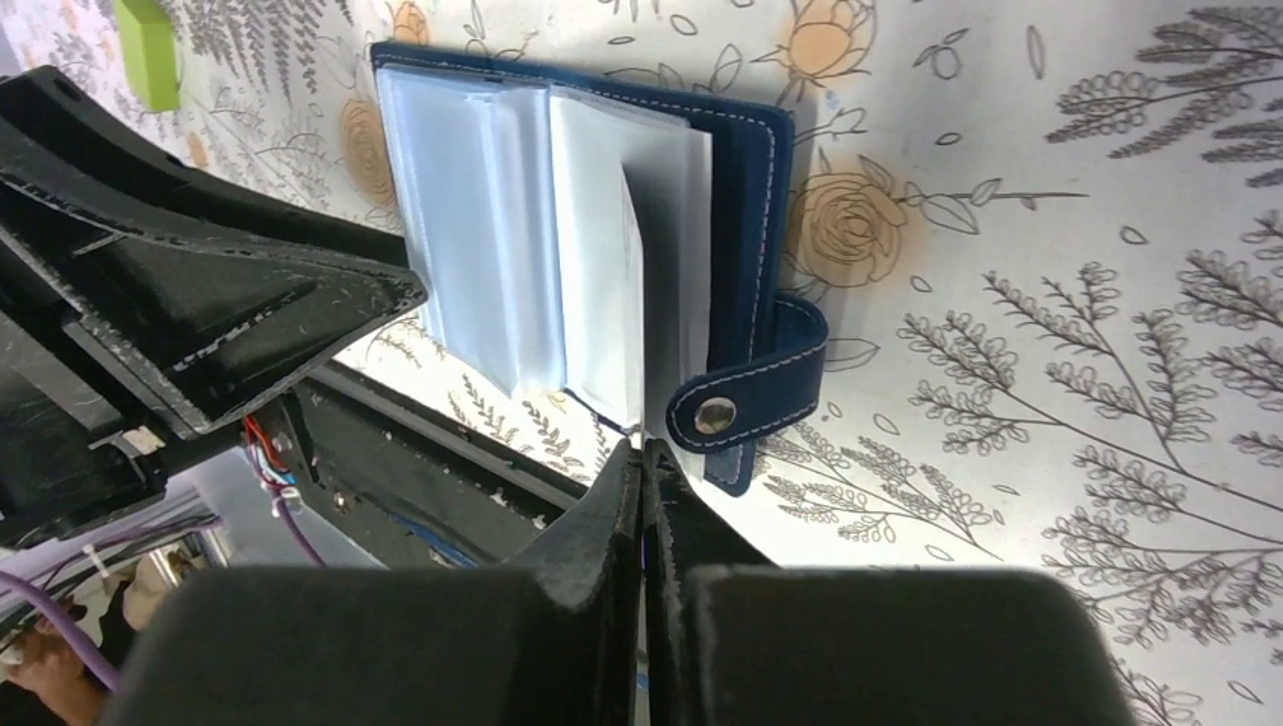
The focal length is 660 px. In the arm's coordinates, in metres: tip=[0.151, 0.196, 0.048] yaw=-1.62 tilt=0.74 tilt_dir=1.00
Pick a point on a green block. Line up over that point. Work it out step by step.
Green block: at (139, 59)
Going straight down, the gripper lands at: (745, 374)
Offset right in the image: about -0.333 m
Offset up in the image: about 0.065 m
Image right, in the arm's axes = (cos(yaw), sin(yaw)) = (cos(-1.62), sin(-1.62)) = (-0.049, -0.999)
Image up, in the arm's axes = (-sin(yaw), cos(yaw)) = (0.999, -0.049)
Move = offset right * image right + offset up * image up = -0.333 * (-0.049, -0.999) + 0.065 * (0.999, -0.049) = (0.081, 0.329) m
New position = tip + move = (0.151, 0.196) + (0.081, 0.329) = (0.232, 0.525) m
Length of the move = sqrt(0.081^2 + 0.329^2) = 0.339 m
Lined up already (within 0.02 m)? 0.339 >= 0.02, so no
